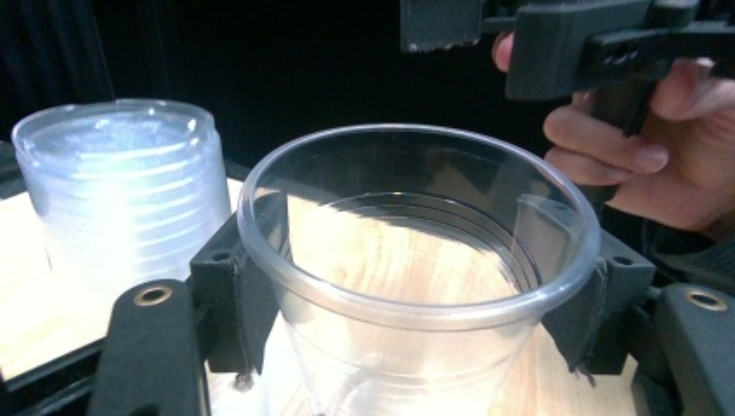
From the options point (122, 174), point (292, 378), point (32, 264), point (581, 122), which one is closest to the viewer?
point (122, 174)

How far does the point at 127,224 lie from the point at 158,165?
0.018 metres

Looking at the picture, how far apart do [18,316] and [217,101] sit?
1.284 metres

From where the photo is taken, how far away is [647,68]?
121 mm

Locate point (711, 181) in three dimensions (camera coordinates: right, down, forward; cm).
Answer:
(17.7, -1.4, 19.2)

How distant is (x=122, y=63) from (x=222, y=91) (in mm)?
313

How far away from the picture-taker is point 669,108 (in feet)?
0.504

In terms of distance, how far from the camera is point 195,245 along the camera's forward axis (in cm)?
11.2

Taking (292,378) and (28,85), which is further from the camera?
(28,85)

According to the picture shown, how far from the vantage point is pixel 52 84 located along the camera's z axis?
183.6 centimetres

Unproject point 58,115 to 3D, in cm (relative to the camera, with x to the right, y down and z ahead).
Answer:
(-8.9, -2.7, 10.7)

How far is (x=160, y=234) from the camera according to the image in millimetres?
104

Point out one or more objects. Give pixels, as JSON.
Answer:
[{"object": "lone cup", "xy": [416, 286]}]

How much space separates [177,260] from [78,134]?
4.3 cm

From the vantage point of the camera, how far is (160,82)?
125.1 centimetres

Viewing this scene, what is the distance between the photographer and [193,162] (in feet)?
0.344

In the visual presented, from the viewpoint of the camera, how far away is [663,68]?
122 mm

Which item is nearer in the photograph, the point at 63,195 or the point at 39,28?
the point at 63,195
